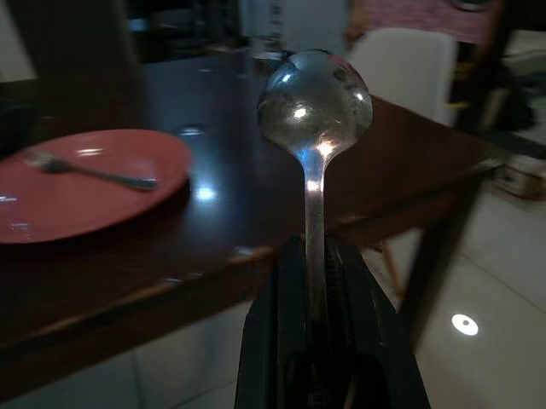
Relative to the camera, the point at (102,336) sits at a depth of 26.2 cm.
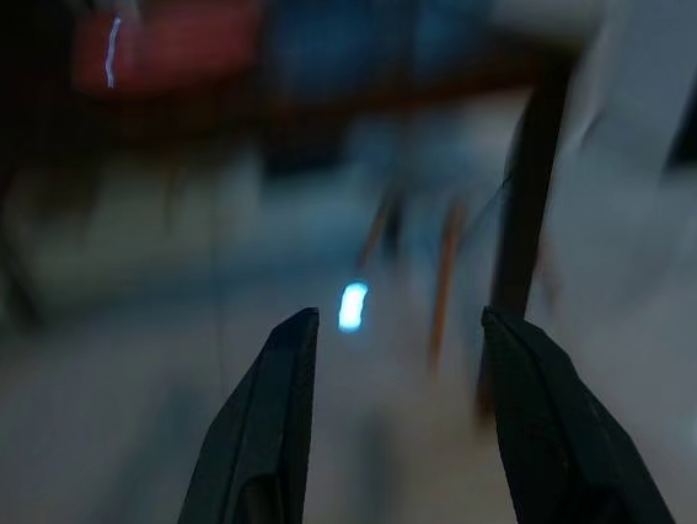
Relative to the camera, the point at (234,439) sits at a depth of 7.2 cm.
